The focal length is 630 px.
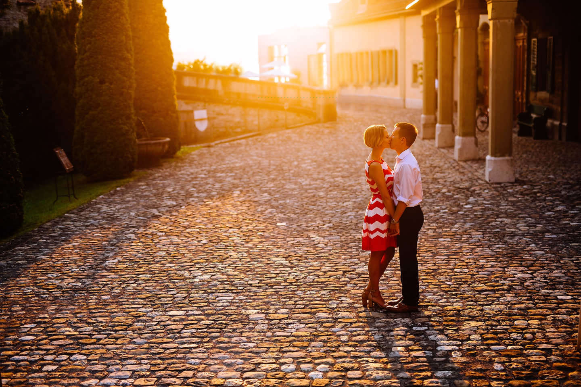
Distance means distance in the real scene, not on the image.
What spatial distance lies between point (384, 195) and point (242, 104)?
2027 cm

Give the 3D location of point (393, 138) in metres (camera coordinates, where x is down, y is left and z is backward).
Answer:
(-0.48, -0.88, -5.41)

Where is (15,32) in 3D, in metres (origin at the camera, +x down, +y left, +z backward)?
(-3.70, 6.33, -14.51)

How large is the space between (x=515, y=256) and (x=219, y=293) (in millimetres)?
3390

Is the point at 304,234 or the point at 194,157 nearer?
the point at 304,234

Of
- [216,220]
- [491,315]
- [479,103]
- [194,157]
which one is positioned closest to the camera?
[491,315]

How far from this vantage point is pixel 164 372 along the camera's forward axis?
4629 millimetres

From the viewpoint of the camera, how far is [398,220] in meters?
5.46

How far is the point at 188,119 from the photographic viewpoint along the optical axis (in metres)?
23.9

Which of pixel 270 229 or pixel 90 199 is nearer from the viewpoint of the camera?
pixel 270 229

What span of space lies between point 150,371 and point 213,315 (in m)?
1.20

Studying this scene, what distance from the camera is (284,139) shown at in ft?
68.3

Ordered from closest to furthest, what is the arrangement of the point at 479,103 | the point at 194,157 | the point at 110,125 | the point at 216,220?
1. the point at 216,220
2. the point at 110,125
3. the point at 194,157
4. the point at 479,103

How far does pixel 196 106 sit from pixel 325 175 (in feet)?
39.0

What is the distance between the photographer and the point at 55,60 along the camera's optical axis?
15.4 metres

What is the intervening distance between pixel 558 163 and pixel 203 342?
10.7 m

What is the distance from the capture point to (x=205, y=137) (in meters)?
24.5

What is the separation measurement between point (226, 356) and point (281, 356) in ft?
1.37

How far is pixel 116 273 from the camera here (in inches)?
283

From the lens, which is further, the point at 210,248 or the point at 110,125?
the point at 110,125

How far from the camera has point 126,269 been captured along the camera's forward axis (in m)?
7.36

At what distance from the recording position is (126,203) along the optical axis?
11305mm

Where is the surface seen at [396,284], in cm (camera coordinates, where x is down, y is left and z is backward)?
(93, -109, -647)
